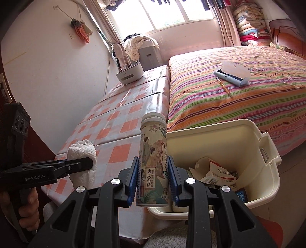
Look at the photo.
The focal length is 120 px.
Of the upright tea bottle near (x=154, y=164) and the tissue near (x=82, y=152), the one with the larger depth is the tissue.
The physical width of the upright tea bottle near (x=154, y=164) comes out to 0.026 m.
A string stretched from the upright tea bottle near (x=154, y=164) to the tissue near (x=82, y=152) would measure 0.113 m.
